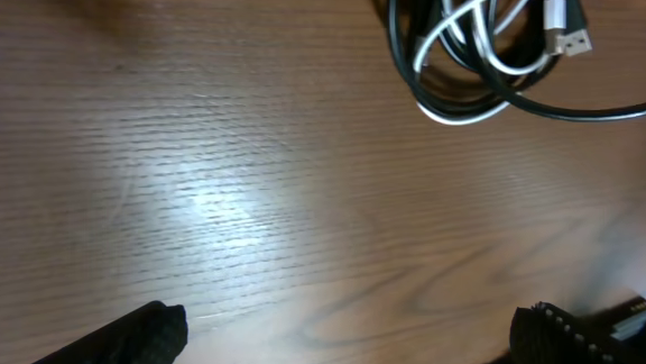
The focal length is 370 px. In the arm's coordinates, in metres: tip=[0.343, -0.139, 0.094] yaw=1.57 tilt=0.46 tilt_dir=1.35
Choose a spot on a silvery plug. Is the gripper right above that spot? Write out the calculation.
Silvery plug: at (554, 17)
Spot straight below the gripper: (256, 161)
Offset right in the picture ≈ 0.149 m
Offset up in the picture ≈ 0.060 m
Picture right, in the arm's axes = (cos(yaw), sin(yaw)) = (cos(1.57), sin(1.57)) = (0.001, 1.000)
Picture up, in the arm's axes = (-sin(yaw), cos(yaw)) = (-1.000, 0.001)
Move = offset right × picture right + offset up × picture up = 0.149 × (0.001, 1.000) + 0.060 × (-1.000, 0.001) = (-0.060, 0.149) m
Target = tip + move = (0.343, -0.139) + (-0.060, 0.149) = (0.283, 0.010) m
Distance to move = √((-0.060)² + 0.149²) = 0.161 m
Lined up (within 0.02 m)? 0.161 ≥ 0.02, so no
